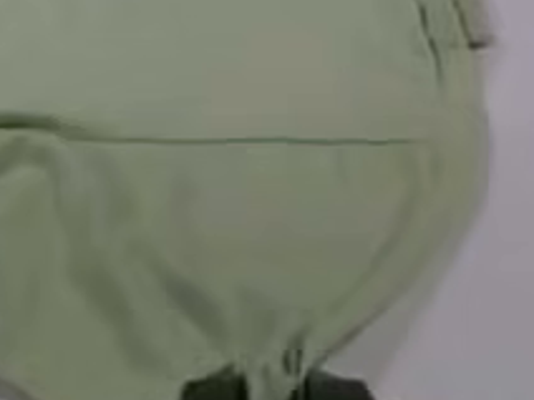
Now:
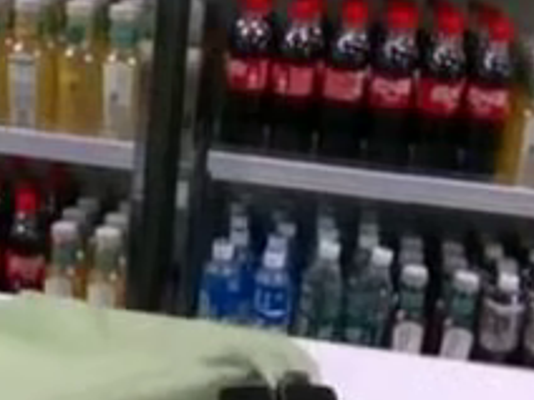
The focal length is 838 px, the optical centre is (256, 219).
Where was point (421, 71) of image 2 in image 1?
out of view
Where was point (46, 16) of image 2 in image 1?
out of view
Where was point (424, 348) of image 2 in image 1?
out of view
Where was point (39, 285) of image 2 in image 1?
out of view
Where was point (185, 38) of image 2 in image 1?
out of view
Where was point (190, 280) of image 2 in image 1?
out of view
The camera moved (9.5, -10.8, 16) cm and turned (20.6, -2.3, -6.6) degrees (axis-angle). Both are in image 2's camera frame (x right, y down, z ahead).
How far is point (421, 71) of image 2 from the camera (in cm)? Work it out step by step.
Match in image 1: out of view, so can't triangulate
Estimated depth: about 123.1 cm
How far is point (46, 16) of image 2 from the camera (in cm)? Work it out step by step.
Match in image 1: out of view, so can't triangulate
Estimated depth: about 126.9 cm
